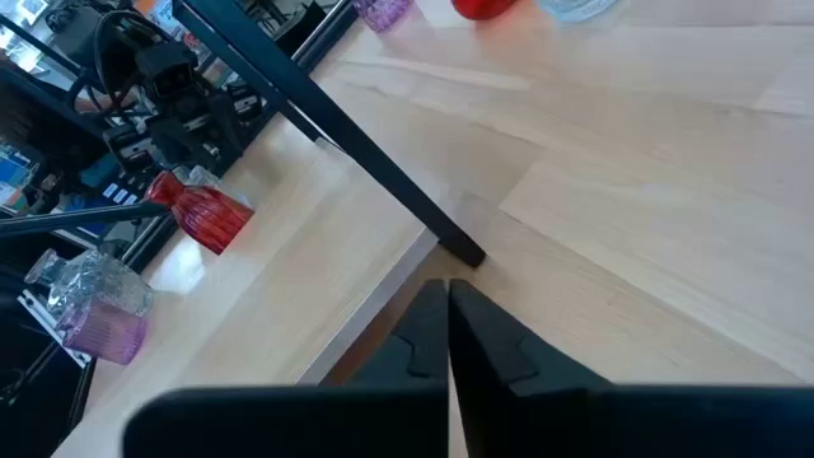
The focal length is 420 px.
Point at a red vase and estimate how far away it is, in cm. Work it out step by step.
Location: (210, 215)
Opposite edges: (182, 228), (210, 187)
Apparent size = sqrt((210 - 182)^2 + (228 - 187)^2) = 50 px
Actual size ≈ 4.7 cm
Depth = focal length * actual size / apparent size = 420 * 4.7 / 50 = 39.5 cm
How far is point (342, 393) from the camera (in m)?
0.04
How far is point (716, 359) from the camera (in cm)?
14.1
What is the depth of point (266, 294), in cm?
28.2
